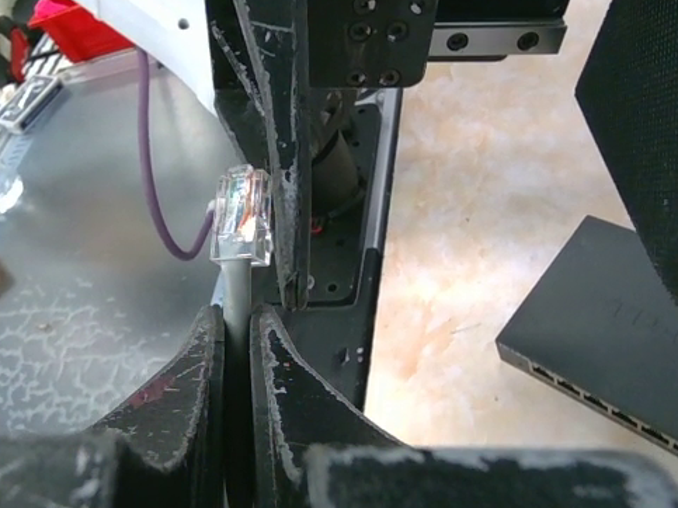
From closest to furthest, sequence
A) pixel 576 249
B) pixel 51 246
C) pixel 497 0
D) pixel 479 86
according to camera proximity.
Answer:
pixel 497 0
pixel 576 249
pixel 479 86
pixel 51 246

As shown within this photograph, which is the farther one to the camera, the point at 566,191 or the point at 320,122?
the point at 566,191

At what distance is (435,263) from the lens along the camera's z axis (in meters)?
0.432

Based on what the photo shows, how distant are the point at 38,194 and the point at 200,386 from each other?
0.645 m

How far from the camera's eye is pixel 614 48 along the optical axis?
0.156 m

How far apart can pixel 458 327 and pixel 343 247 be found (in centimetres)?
10.4

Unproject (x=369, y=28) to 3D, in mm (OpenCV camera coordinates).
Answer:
(8, -60, 163)

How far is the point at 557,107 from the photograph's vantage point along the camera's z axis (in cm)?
47.7

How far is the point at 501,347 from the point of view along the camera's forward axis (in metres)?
0.361

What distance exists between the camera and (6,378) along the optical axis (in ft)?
1.622

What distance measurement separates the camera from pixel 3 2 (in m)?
1.475

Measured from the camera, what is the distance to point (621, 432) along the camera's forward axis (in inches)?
13.21

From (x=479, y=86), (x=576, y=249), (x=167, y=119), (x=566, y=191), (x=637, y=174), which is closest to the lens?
(x=637, y=174)

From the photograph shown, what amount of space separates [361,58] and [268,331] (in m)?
0.088

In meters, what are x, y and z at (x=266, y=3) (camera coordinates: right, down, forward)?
(-0.014, -0.048, 0.115)

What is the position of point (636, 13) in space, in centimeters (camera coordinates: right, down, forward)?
(6.8, -5.6, 14.7)

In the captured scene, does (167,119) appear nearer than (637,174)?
No

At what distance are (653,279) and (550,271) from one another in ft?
0.167

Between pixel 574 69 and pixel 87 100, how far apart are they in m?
0.558

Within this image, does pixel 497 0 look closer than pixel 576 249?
Yes

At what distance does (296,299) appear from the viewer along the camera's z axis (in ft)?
0.406

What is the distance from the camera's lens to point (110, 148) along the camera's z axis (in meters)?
0.648

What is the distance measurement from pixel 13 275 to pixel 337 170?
36.1 cm
